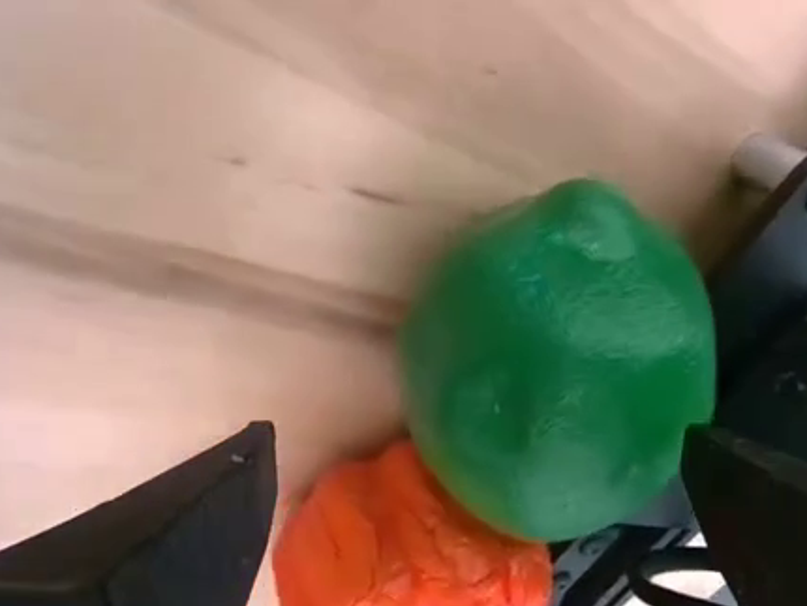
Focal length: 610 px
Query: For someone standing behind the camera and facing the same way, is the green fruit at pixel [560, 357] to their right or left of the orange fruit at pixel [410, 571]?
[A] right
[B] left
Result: A
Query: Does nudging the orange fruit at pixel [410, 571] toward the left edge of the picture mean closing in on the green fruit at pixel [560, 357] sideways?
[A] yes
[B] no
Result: B
